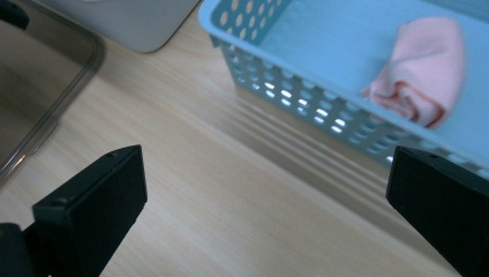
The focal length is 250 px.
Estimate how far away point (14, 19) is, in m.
0.213
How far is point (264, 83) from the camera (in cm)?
19.7
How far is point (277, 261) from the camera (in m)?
0.191
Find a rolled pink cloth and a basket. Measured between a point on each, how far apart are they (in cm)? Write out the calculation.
Rolled pink cloth: at (424, 72), depth ≈ 16.1 cm
Basket: at (299, 87), depth ≈ 16.7 cm
Gap in the image plane ≈ 8.1 cm
Depth gap = 16.7 - 16.1 = 0.6 cm
Straight-line distance = sqrt(gap in the image plane^2 + depth gap^2) = sqrt(8.1^2 + 0.6^2) = 8.1 cm
